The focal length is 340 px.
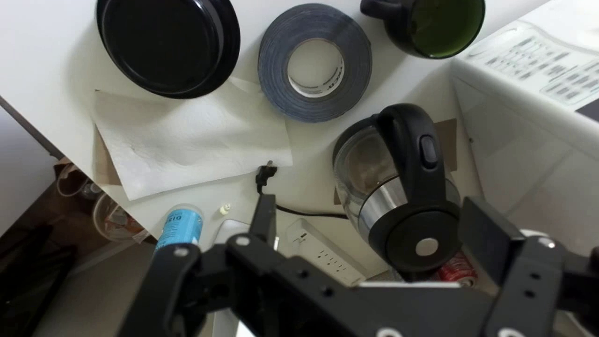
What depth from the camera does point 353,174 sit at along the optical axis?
0.508 m

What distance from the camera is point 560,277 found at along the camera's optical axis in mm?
91

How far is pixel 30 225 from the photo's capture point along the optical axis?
1.483 meters

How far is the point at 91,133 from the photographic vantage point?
0.525 m

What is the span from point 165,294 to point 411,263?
0.372 m

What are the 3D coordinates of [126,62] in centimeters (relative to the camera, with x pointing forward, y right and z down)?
(42.9, -21.9, -13.4)

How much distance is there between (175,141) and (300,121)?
0.200m

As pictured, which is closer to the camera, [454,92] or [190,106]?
[190,106]

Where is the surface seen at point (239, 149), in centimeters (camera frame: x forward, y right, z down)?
(55.3, -10.0, -3.4)

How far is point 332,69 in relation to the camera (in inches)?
19.85

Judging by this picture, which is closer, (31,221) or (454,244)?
(454,244)

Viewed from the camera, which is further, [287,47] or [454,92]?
[454,92]

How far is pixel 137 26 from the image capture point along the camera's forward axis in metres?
0.408

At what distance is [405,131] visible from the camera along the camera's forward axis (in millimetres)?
393

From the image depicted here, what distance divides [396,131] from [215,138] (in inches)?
10.82

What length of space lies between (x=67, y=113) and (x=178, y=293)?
53.2cm

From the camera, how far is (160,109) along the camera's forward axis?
51.0 cm

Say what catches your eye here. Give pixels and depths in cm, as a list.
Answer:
- power strip [325,253]: 66.4 cm
